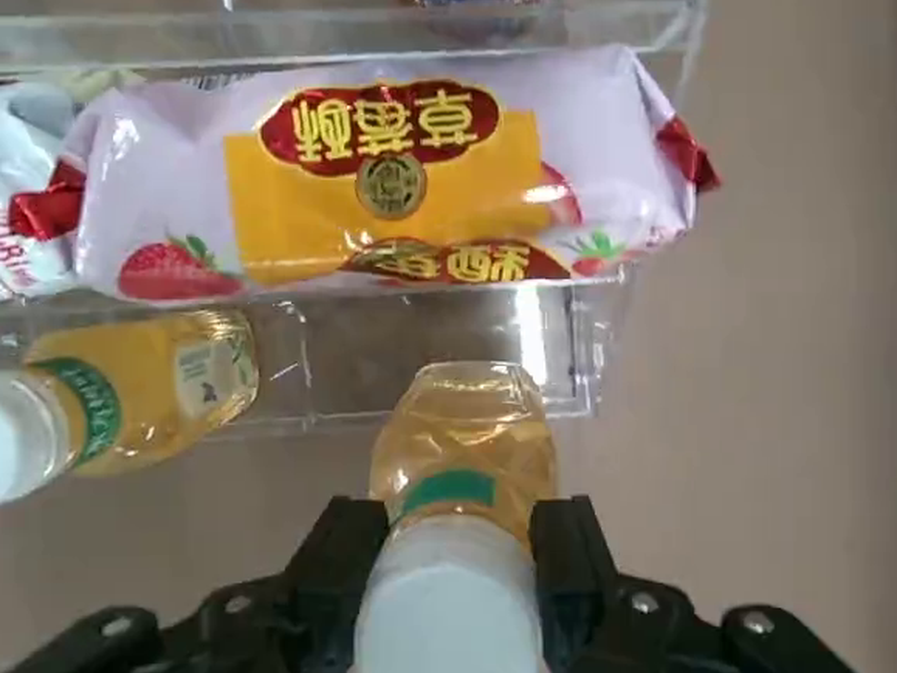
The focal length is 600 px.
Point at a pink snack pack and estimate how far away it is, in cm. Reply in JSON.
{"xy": [371, 176], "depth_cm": 15.6}
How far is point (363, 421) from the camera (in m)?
0.341
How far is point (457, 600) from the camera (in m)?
0.107
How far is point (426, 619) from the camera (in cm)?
10.7
